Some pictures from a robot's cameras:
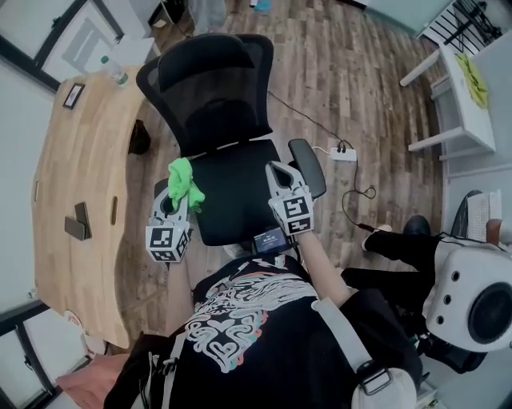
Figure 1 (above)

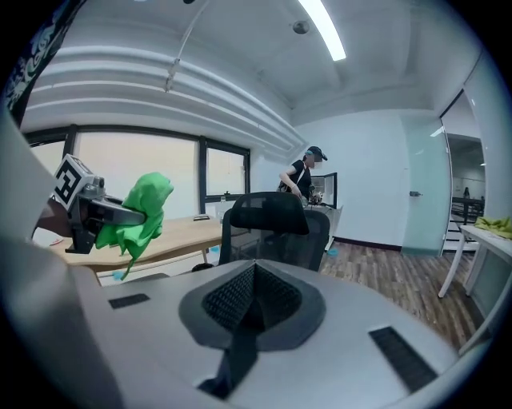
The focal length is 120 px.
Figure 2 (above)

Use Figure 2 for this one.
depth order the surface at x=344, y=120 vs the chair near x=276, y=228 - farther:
The surface at x=344, y=120.
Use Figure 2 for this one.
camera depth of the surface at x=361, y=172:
5.6 feet.
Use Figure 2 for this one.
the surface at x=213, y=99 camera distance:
3.4 feet.
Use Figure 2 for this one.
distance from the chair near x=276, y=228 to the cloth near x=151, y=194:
1.5 feet.
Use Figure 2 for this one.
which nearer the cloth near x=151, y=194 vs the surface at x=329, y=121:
The cloth near x=151, y=194.
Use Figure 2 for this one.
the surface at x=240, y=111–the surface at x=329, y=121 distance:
6.2 feet.
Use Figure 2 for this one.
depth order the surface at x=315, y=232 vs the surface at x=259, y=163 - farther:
The surface at x=259, y=163.
